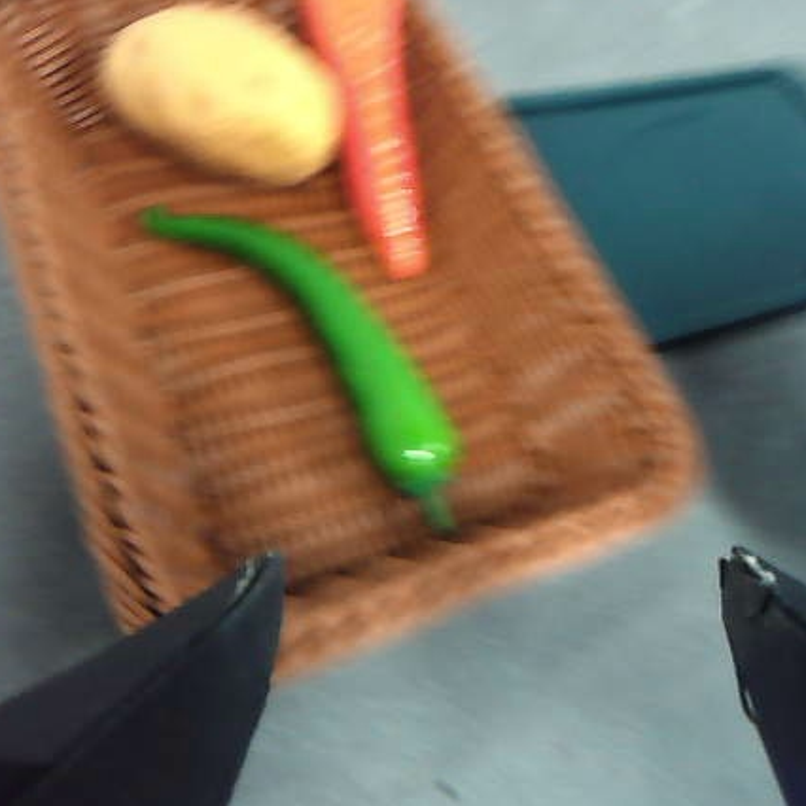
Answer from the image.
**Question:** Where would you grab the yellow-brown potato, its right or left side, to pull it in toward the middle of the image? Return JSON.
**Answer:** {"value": "right"}

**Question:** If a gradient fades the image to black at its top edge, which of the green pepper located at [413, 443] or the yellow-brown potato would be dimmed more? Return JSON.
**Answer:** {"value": "the yellow-brown potato"}

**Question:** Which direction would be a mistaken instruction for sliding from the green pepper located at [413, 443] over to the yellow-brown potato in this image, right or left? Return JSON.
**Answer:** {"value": "right"}

